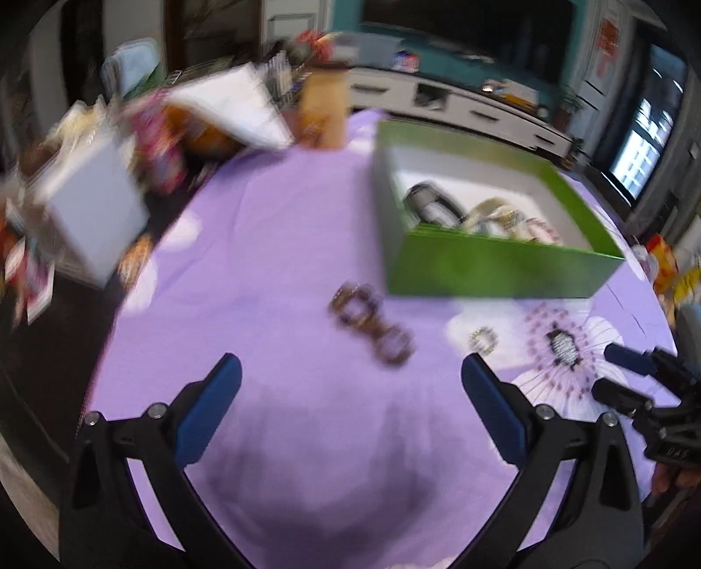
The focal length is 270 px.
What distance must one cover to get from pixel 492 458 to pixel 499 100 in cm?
214.6

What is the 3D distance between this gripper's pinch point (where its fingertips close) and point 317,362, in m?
0.05

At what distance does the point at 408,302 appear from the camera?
0.21 meters

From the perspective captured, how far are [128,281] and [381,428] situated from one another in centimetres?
25.3

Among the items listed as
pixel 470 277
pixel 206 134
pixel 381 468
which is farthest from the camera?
pixel 206 134

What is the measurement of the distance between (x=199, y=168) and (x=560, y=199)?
1.691 ft

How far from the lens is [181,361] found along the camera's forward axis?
15.9 cm

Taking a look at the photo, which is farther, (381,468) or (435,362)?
(435,362)

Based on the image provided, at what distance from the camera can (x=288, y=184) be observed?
295 mm

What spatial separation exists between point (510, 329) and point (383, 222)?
0.15 meters

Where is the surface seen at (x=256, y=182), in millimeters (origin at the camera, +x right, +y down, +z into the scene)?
(-113, -114, 294)

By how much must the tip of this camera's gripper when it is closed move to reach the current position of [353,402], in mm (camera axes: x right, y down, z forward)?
(2, 44, 28)

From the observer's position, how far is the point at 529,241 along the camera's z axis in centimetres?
16.4

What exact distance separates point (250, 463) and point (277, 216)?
0.22 m

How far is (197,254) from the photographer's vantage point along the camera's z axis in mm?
219

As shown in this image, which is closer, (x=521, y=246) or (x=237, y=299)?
(x=521, y=246)

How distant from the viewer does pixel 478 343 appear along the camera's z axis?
0.628 feet

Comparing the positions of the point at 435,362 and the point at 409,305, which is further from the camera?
the point at 409,305

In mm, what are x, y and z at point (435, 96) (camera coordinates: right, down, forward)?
(600, -1283, 1516)

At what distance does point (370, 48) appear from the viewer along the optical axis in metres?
1.23

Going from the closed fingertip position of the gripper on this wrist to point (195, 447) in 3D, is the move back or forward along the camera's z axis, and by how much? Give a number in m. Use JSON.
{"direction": "back", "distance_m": 0.070}

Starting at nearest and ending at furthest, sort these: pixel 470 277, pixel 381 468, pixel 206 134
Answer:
1. pixel 381 468
2. pixel 470 277
3. pixel 206 134

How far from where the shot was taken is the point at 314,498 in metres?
0.12

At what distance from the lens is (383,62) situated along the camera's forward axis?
1316 millimetres

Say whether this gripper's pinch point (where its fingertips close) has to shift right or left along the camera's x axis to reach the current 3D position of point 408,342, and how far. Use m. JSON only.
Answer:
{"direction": "right", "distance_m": 0.043}

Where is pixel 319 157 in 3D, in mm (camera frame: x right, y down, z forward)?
(-43, -166, 343)

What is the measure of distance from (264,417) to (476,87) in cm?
232.3
